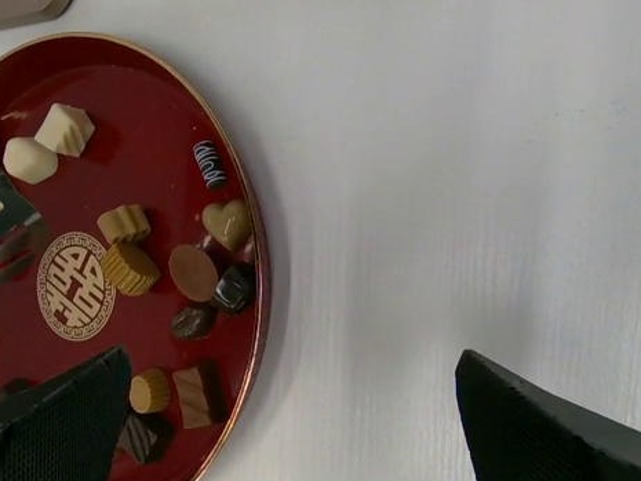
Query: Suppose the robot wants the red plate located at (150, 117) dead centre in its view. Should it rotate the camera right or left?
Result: Left.
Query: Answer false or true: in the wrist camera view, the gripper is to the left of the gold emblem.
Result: False.
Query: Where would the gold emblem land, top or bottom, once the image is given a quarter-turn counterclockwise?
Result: Bottom.
